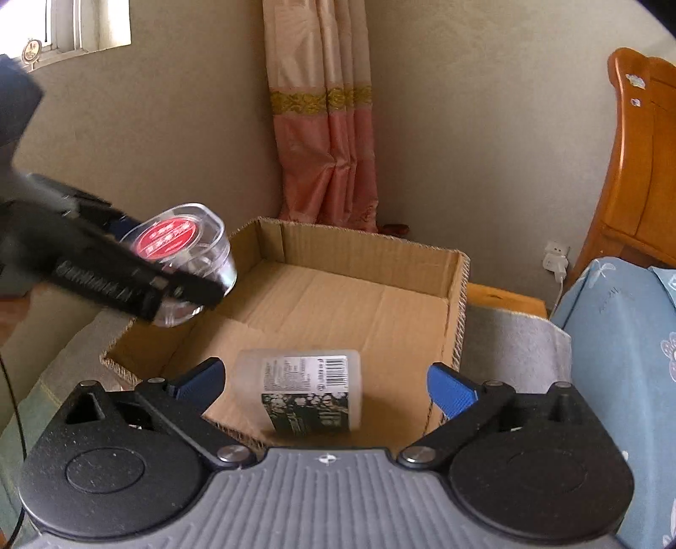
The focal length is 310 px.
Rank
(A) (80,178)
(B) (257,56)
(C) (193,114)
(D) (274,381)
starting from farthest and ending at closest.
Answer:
(B) (257,56), (C) (193,114), (A) (80,178), (D) (274,381)

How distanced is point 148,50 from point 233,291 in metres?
0.433

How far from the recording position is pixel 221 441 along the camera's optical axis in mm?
60

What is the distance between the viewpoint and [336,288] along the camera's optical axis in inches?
14.11

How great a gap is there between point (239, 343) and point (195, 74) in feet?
1.667

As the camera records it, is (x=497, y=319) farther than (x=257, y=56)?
No

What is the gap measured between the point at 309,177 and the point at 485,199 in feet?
1.843

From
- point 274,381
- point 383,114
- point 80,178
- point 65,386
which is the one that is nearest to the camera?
point 274,381

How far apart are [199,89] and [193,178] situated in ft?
0.589

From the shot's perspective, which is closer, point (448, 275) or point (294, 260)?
point (448, 275)

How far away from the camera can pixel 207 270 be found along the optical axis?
0.178 m

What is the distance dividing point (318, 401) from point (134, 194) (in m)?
0.458

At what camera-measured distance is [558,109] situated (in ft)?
1.957

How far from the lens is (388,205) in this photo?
3.402ft

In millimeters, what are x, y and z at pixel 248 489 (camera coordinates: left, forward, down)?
(14, 46, 35)

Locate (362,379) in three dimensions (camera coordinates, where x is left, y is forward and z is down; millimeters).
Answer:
(-32, 263, 78)

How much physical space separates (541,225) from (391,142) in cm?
55.7

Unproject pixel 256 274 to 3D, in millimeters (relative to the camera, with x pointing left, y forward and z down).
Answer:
(85, 381, -18)

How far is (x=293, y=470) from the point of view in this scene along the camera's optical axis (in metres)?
0.052

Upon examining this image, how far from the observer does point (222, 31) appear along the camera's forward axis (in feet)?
1.484

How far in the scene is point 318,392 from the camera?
0.597ft

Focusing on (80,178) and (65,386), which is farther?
(80,178)

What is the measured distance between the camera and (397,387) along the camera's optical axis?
25.4 centimetres
